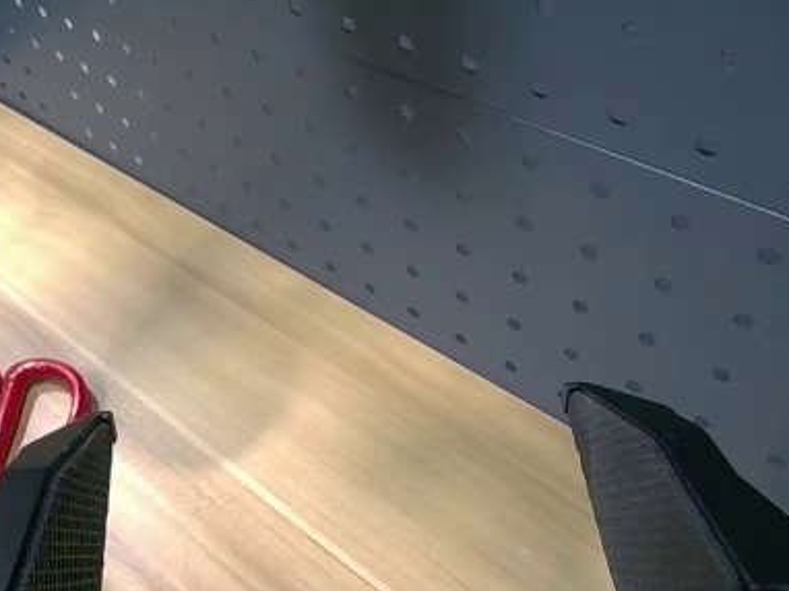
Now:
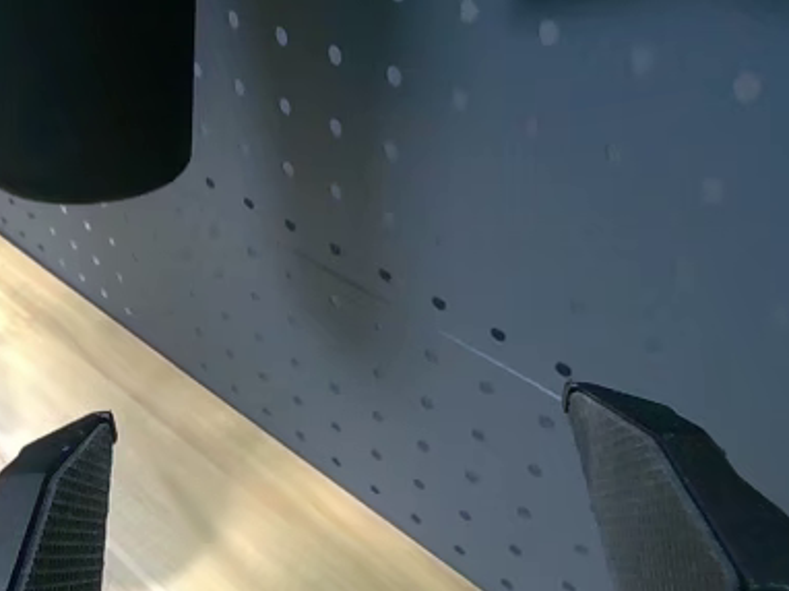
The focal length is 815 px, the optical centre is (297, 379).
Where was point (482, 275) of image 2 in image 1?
[595, 40]
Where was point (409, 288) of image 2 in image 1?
[497, 79]
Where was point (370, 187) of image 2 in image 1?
out of view
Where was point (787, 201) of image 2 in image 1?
out of view
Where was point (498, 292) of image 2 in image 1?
[617, 58]
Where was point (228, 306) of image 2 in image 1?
[279, 146]
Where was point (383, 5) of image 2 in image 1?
out of view
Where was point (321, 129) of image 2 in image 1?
out of view
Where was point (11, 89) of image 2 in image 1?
out of view
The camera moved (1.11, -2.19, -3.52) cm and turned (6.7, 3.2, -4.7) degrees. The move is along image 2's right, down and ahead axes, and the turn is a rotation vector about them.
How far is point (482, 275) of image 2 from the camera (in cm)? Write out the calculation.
In image 1: (595, 40)
Lens distortion: small
Without the rotation = (595, 40) rotated by (-6.7, -3.2, 4.7) degrees = (555, 174)
Parallax in y = 174 - 275 = -101 px
Pixels from centre = 174 - 379 = -205 px
Depth = (focal length * move down - pixels from centre * move ahead) / parallax = (815 * (-2.19) - (-205) * (-3.52)) / (-101) = (-1784.85 - 721.6) / (-101) = -2506.45 / (-101) = 24.8 cm
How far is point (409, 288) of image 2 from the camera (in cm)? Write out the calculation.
In image 1: (497, 79)
Lens distortion: small
Without the rotation = (497, 79) rotated by (-6.7, -3.2, 4.7) degrees = (462, 201)
Parallax in y = 201 - 288 = -87 px
Pixels from centre = 201 - 379 = -178 px
Depth = (focal length * move down - pixels from centre * move ahead) / parallax = (815 * (-2.19) - (-178) * (-3.52)) / (-87) = (-1784.85 - 626.56) / (-87) = -2411.41 / (-87) = 27.7 cm
